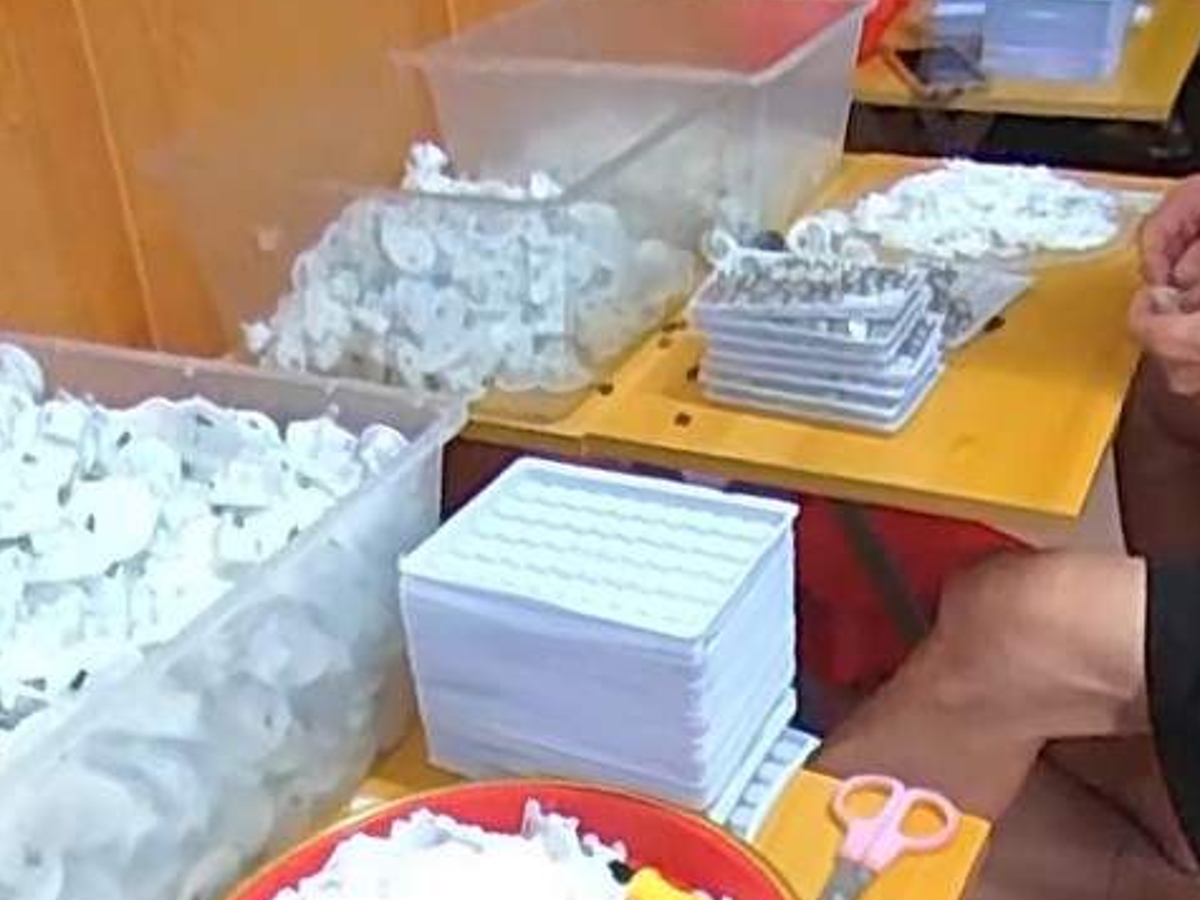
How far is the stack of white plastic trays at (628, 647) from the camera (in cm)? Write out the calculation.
Edge pixels: (405, 647), (795, 647)
Actual size ≈ 15.8 cm
Apparent size = 795 − 405 = 390 px
Focal length ≈ 1470 px
Distance from the camera = focal length × actual size / apparent size = 1470 × 15.8 / 390 = 59.6 cm
